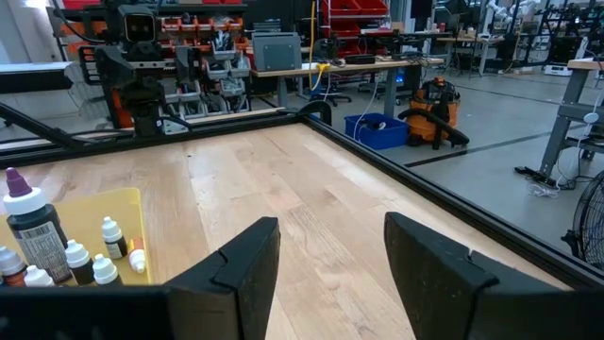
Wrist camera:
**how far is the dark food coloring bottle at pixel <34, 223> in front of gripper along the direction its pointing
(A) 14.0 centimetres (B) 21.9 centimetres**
(A) 14.0 centimetres

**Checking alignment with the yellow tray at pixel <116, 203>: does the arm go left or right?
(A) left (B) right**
(A) left

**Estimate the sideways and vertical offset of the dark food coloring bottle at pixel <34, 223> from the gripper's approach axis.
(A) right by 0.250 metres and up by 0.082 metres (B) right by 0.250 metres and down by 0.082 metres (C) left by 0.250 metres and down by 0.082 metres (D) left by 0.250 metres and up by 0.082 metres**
(C) left by 0.250 metres and down by 0.082 metres

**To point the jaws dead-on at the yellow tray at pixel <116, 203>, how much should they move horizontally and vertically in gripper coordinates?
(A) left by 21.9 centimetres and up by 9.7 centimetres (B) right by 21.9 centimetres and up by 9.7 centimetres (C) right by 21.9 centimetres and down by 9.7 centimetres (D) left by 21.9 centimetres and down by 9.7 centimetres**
(D) left by 21.9 centimetres and down by 9.7 centimetres

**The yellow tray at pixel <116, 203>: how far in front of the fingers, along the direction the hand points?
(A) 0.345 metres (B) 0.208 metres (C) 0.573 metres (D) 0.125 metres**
(B) 0.208 metres

